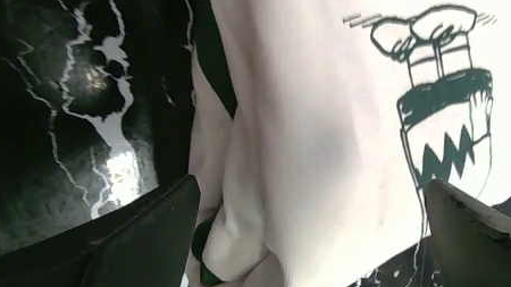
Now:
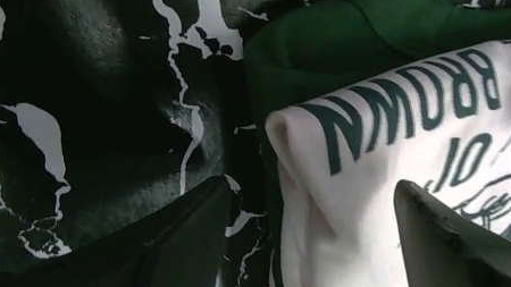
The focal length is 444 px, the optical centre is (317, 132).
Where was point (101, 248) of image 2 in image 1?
on the gripper
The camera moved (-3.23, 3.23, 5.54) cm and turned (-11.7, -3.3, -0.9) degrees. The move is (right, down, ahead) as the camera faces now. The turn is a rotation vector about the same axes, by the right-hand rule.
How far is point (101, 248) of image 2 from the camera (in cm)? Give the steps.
Same point in image 1: it moves with the camera, so can't triangulate
Estimated depth ≈ 8.5 cm
